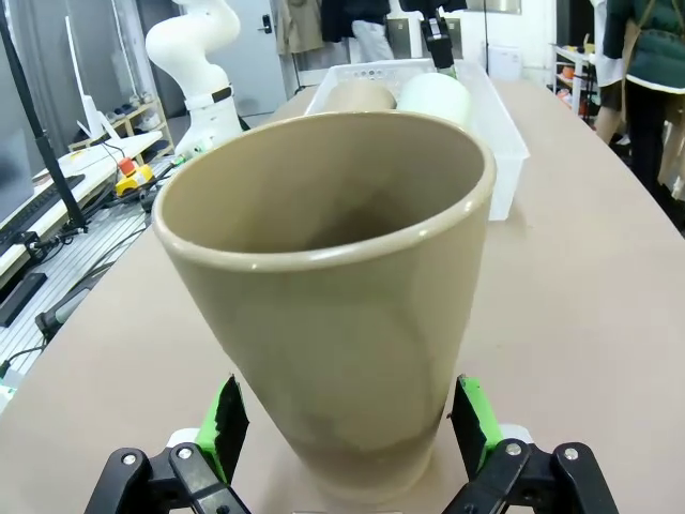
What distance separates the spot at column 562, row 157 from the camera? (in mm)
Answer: 433
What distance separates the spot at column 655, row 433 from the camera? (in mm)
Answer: 157
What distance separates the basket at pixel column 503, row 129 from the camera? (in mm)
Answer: 336
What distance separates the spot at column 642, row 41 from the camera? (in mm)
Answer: 1035
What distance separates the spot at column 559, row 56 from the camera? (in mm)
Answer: 2508
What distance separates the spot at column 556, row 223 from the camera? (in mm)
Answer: 323
